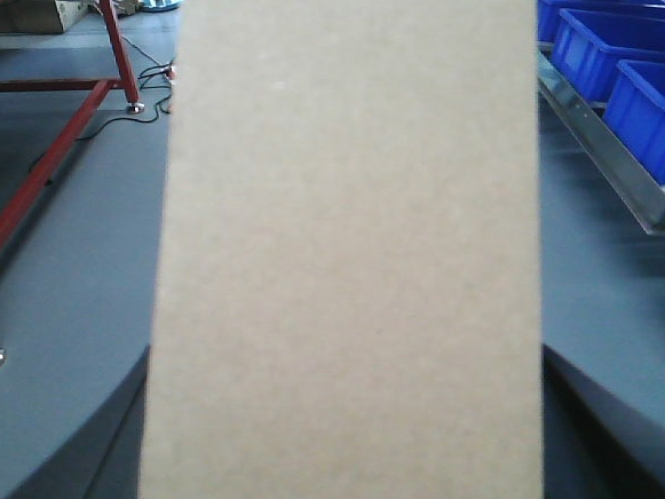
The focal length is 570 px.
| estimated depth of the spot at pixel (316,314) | 7.2 cm |
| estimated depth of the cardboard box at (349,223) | 7.2 cm |
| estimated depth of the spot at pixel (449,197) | 7.2 cm |
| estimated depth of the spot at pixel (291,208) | 7.2 cm |
